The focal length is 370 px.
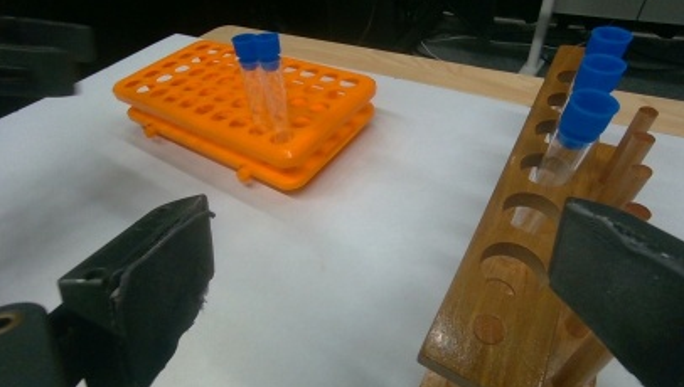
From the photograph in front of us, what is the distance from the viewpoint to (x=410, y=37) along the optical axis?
1.771 metres

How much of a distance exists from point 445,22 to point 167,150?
2073 mm

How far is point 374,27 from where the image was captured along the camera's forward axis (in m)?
1.541

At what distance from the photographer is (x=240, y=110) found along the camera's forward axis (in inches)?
11.94

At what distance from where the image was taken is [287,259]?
0.820 ft

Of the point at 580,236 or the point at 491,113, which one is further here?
the point at 491,113

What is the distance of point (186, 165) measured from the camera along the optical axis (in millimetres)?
337

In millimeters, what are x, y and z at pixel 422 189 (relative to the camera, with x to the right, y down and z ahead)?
(62, -3, 283)

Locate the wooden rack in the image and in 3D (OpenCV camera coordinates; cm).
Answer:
[511,276], at (6.1, 3.0, 13.2)

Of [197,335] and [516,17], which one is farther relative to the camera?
[516,17]

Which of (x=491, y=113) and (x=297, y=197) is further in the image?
(x=491, y=113)

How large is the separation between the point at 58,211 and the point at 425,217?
0.307 meters

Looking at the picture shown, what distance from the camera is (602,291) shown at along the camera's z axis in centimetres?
7.1

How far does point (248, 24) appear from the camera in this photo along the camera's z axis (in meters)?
1.558

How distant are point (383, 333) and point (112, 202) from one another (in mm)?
254

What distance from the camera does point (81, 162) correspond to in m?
0.360

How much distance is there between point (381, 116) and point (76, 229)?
0.919 ft

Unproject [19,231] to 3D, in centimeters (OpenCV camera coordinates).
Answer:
(-26.5, 3.1, 29.9)
